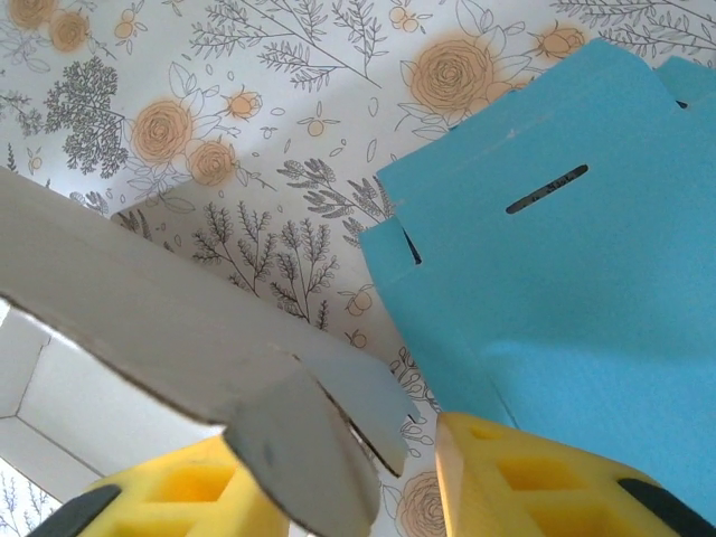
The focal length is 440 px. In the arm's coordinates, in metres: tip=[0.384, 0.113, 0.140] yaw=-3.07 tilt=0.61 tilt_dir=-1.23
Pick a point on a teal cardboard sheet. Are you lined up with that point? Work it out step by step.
Teal cardboard sheet: pixel (555, 319)
Where the gripper would land if it went straight down: (411, 375)
Offset right in the image ~ 0.065 m
Offset up in the image ~ 0.025 m
Image right, in the arm's axes = (cos(yaw), sin(yaw)) = (cos(-3.07), sin(-3.07)) = (-0.997, -0.072)
Image up, in the arm's axes = (-sin(yaw), cos(yaw)) = (0.072, -0.997)
Move = offset right * image right + offset up * image up = 0.065 * (-0.997, -0.072) + 0.025 * (0.072, -0.997) = (-0.063, -0.030) m
Target = tip + move = (0.384, 0.113) + (-0.063, -0.030) = (0.321, 0.083) m
Length of the move = sqrt((-0.063)**2 + (-0.030)**2) = 0.070 m
Lined up (within 0.02 m)? 0.070 >= 0.02, so no
